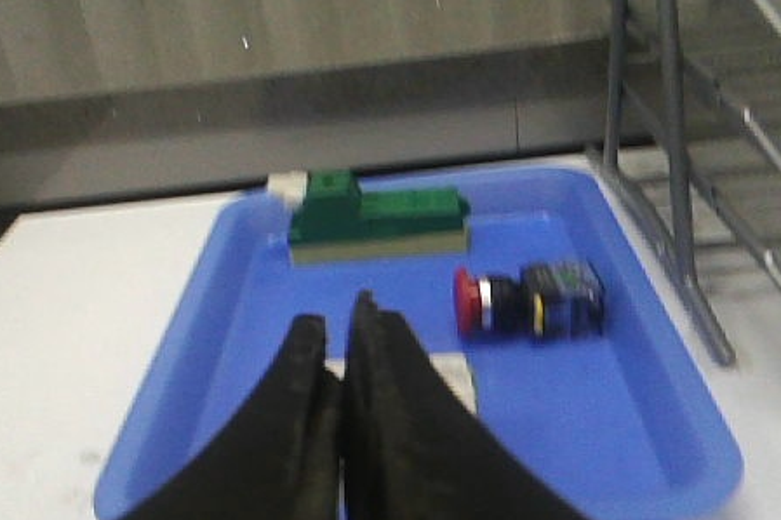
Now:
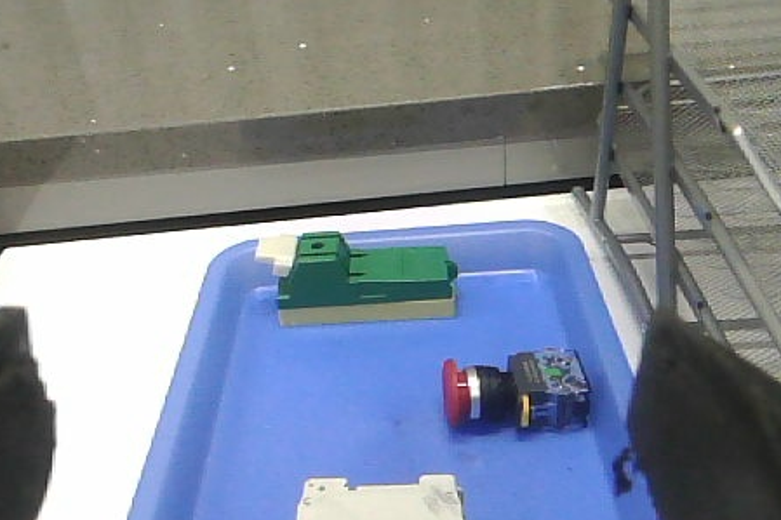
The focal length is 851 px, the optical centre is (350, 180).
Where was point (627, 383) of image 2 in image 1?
[644, 287]
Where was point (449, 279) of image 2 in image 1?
[461, 215]
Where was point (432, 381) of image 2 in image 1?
[445, 303]
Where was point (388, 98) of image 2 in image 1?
[400, 57]
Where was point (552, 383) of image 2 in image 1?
[565, 287]
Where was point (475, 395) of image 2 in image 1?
[487, 304]
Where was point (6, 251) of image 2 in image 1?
[20, 217]
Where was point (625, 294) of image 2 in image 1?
[640, 228]
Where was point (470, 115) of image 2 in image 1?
[481, 73]
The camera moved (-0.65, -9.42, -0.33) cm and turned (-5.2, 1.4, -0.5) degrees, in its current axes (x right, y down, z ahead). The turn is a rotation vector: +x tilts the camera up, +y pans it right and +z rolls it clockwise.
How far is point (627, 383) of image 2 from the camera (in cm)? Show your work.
Same point in image 1: (644, 287)
Lens distortion: small
Without the rotation = (644, 287) rotated by (5.2, -1.4, 0.5) degrees = (618, 211)
Disparity in y = 211 - 383 = -172 px
Pixels from centre = 211 - 180 = 31 px
Depth = (focal length · move down - pixels from centre · move ahead) / disparity = (851 · (-9.42) - 31 · (-0.33)) / (-172) = (-8016.42 - (-10.23)) / (-172) = -8006.19 / (-172) = 46.5 cm
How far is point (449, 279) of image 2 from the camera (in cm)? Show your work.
Same point in image 1: (461, 215)
Lens distortion: small
Without the rotation = (461, 215) rotated by (5.2, -1.4, 0.5) degrees = (440, 139)
Disparity in y = 139 - 279 = -140 px
Pixels from centre = 139 - 180 = -41 px
Depth = (focal length · move down - pixels from centre · move ahead) / disparity = (851 · (-9.42) - (-41) · (-0.33)) / (-140) = (-8016.42 - 13.53) / (-140) = -8029.95 / (-140) = 57.4 cm
